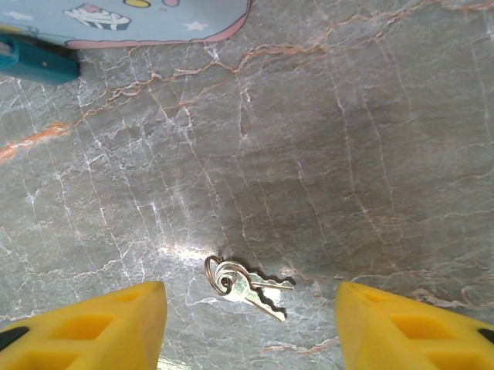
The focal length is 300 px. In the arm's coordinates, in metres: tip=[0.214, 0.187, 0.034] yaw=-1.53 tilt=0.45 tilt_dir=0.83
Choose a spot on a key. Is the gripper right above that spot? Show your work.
Key: at (258, 281)
Spot straight below the gripper: (269, 268)
Offset right in the image ~ -0.004 m
Offset up in the image ~ -0.006 m
Image right, in the arm's axes = (cos(yaw), sin(yaw)) = (cos(-1.53), sin(-1.53)) = (0.041, -0.999)
Image up, in the arm's axes = (-sin(yaw), cos(yaw)) = (0.999, 0.041)
Move = offset right * image right + offset up * image up = -0.004 * (0.041, -0.999) + (-0.006) * (0.999, 0.041) = (-0.006, 0.004) m
Target = tip + move = (0.214, 0.187) + (-0.006, 0.004) = (0.208, 0.191) m
Distance to move = sqrt((-0.006)**2 + 0.004**2) = 0.007 m
Lined up (within 0.02 m)? 0.007 < 0.02, so yes
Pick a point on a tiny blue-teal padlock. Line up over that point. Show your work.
Tiny blue-teal padlock: at (23, 61)
Spot straight below the gripper: (269, 268)
Offset right in the image ~ -0.081 m
Offset up in the image ~ 0.075 m
Image right, in the arm's axes = (cos(yaw), sin(yaw)) = (cos(-1.53), sin(-1.53)) = (0.041, -0.999)
Image up, in the arm's axes = (-sin(yaw), cos(yaw)) = (0.999, 0.041)
Move = offset right * image right + offset up * image up = -0.081 * (0.041, -0.999) + 0.075 * (0.999, 0.041) = (0.072, 0.084) m
Target = tip + move = (0.214, 0.187) + (0.072, 0.084) = (0.286, 0.271) m
Distance to move = sqrt(0.072**2 + 0.084**2) = 0.111 m
Lined up to begin with (within 0.02 m)? 0.111 >= 0.02, so no
